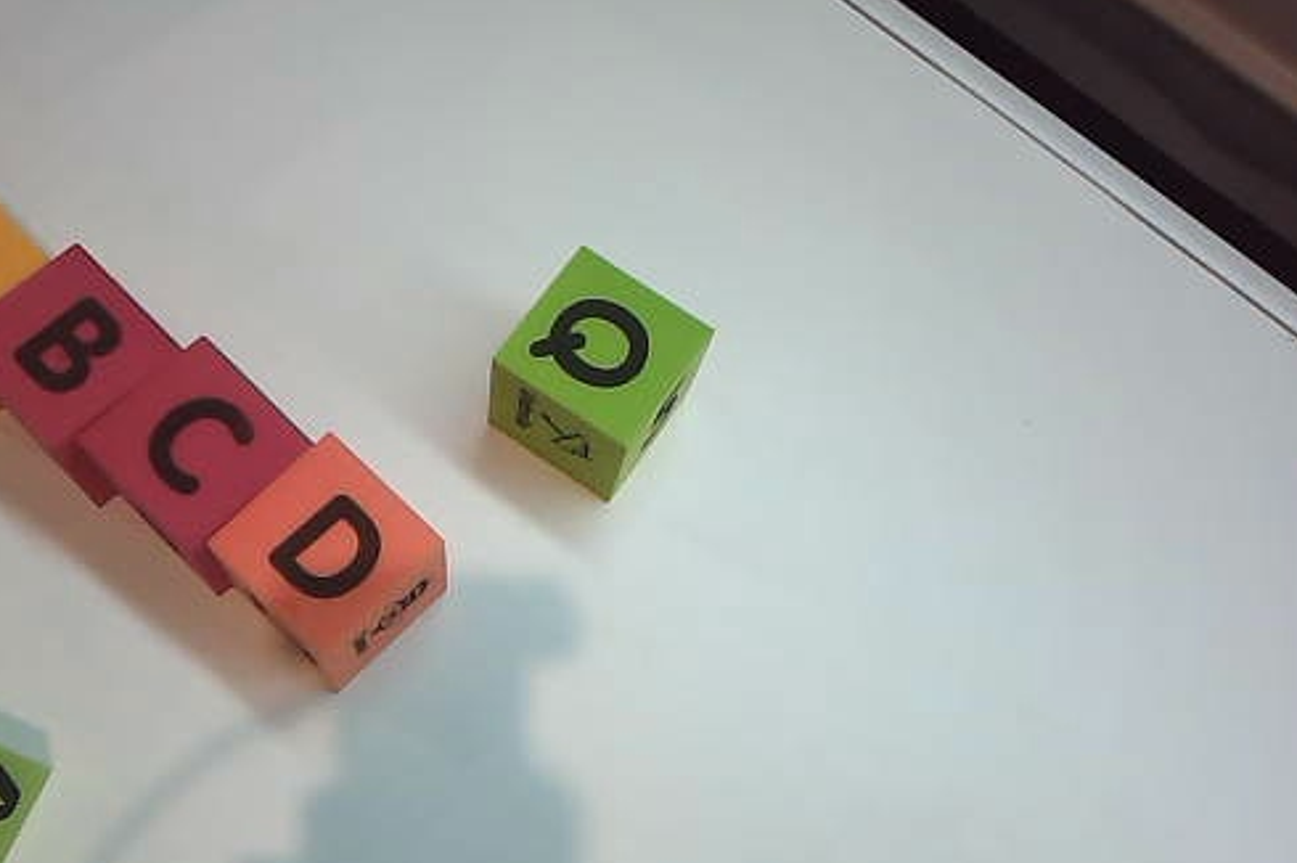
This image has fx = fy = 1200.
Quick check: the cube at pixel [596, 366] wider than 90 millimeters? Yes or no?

No

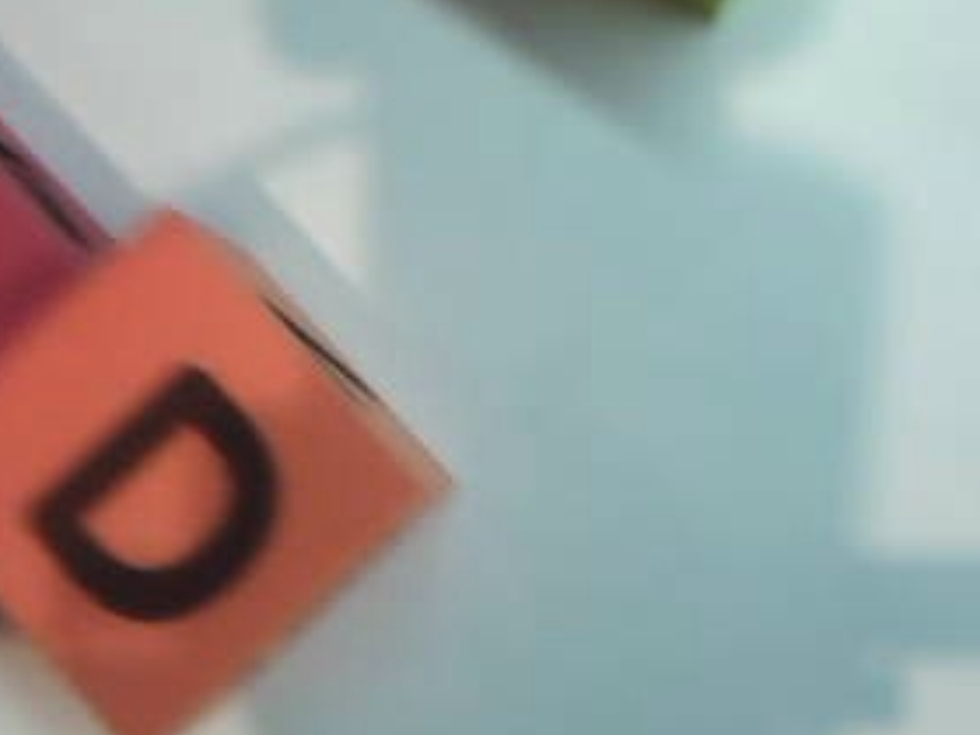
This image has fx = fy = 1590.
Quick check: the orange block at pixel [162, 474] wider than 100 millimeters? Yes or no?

No

